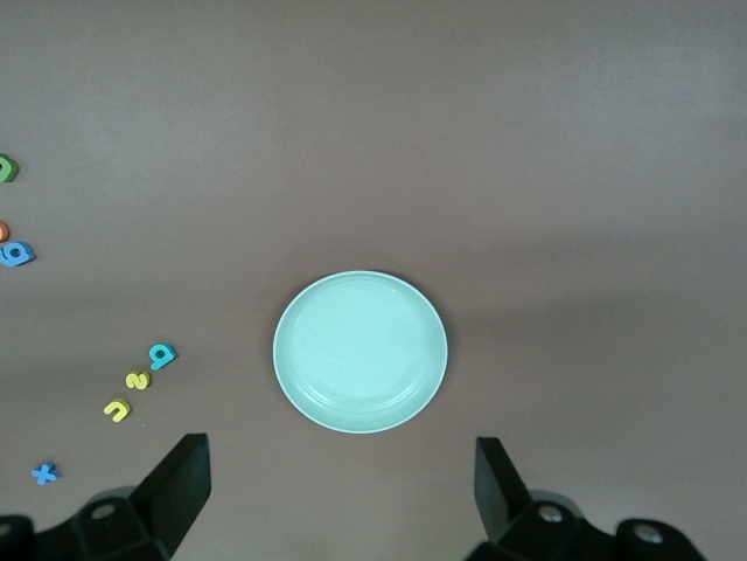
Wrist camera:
**Please check if the green plate located at (361,352)'s width goes beyond 13 cm.
A) No B) Yes**
B)

**Let me know the depth of the green plate located at (361,352).
A) 15.9 cm B) 53.4 cm C) 29.2 cm**
B)

